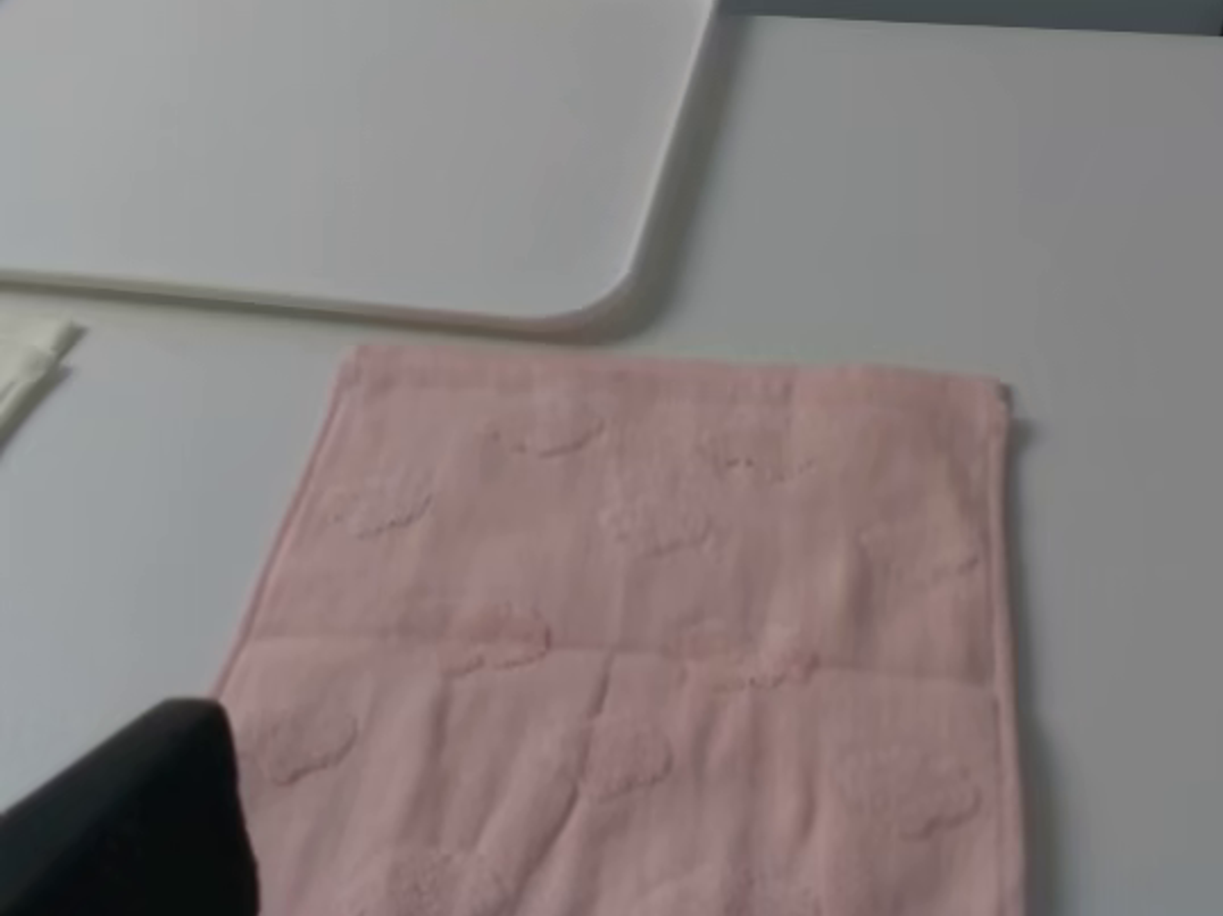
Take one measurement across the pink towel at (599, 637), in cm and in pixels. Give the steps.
Real size ≈ 23.8 cm
Edges: (239, 637), (1008, 637)
Size in the image = 1008 - 239 = 769 px
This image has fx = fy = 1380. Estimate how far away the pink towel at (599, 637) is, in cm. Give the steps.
Depth = focal length × real size / size in the image = 1380 × 23.8 / 769 = 42.7 cm
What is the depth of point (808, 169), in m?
0.59
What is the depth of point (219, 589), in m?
0.45
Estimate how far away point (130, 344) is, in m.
0.52
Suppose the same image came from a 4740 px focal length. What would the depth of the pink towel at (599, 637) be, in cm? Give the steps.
Depth = focal length × real size / size in the image = 4740 × 23.8 / 769 = 146.7 cm
